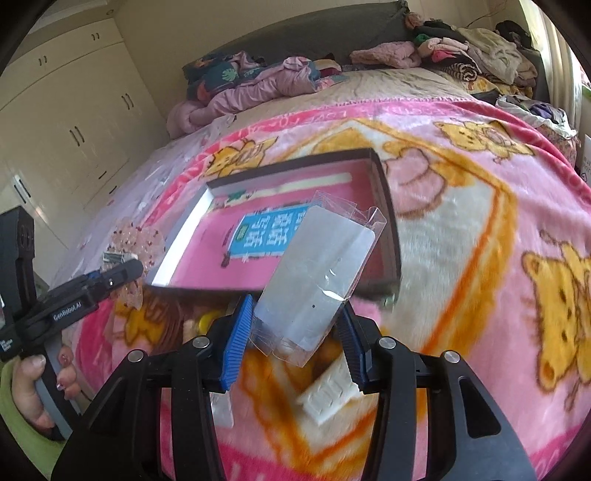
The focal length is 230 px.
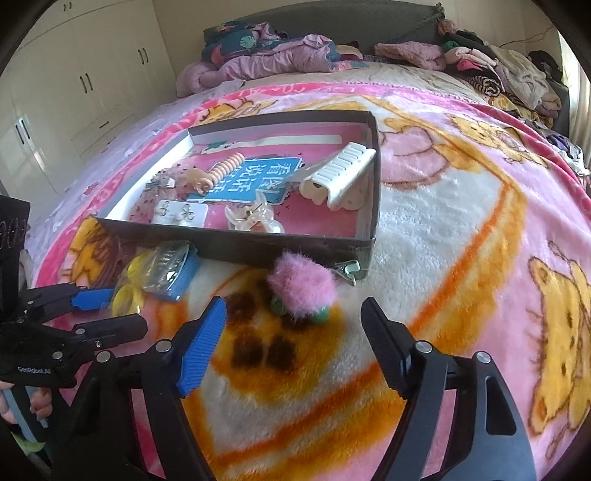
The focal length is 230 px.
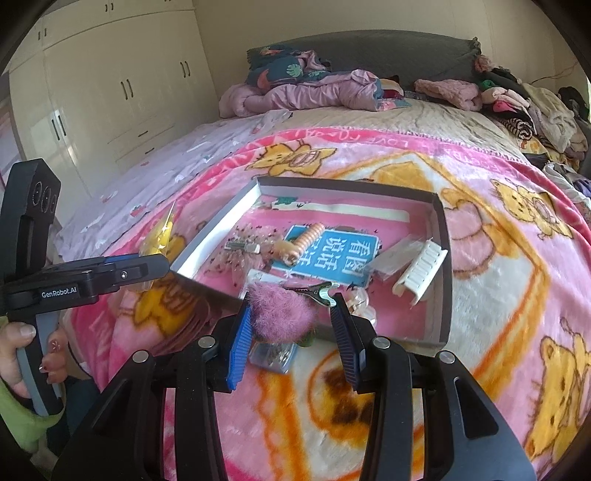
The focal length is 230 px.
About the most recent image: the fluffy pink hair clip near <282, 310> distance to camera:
4 inches.
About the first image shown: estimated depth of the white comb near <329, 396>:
5 inches.
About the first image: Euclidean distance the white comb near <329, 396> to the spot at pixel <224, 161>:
22 inches.
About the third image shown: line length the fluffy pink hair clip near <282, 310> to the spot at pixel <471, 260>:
10 inches.
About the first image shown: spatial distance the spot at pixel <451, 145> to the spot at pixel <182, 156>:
37 inches.
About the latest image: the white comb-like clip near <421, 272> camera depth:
7 inches.
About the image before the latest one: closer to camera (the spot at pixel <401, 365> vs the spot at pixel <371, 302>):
The spot at pixel <401, 365>.
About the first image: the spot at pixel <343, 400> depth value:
5 inches.
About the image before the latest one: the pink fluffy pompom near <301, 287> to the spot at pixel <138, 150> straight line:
25 inches.
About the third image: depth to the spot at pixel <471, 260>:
9 inches.
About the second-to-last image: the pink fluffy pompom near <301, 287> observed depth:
5 inches.
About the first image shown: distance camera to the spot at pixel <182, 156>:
33 inches.
